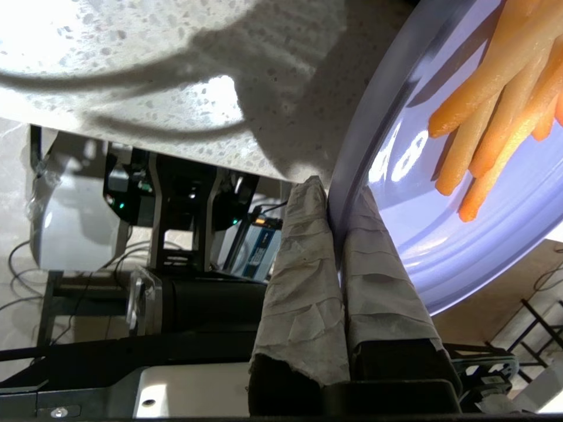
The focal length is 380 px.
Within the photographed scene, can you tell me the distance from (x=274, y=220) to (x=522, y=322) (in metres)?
2.038

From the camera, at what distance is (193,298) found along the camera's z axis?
444 millimetres

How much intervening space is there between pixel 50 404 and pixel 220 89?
11.03 inches

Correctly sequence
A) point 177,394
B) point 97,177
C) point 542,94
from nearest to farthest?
point 542,94
point 177,394
point 97,177

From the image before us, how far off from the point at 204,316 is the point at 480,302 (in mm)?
2010

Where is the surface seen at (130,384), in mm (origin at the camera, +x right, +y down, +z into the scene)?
(-126, 145, 320)

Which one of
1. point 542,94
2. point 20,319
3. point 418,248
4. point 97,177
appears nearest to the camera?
point 542,94

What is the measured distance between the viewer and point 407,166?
0.519 ft

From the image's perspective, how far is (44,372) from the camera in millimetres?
302

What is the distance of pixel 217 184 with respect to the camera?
2.930ft

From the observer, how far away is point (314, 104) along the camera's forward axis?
19.0 centimetres

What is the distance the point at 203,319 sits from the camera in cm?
42.5

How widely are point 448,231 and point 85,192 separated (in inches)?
32.37

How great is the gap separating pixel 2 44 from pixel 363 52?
146 millimetres

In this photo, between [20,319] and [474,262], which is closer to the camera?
[474,262]

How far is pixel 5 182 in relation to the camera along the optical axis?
1.049 meters

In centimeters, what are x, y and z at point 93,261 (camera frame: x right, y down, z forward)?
(-46.1, 12.3, 95.4)

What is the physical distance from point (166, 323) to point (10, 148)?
862 millimetres

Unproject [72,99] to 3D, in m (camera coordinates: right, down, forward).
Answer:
(-0.085, -0.045, 0.159)

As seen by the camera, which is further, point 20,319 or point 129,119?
point 20,319

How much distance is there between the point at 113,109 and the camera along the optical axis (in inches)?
6.52

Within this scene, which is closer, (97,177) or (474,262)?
(474,262)

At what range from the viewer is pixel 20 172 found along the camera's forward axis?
1.043 meters
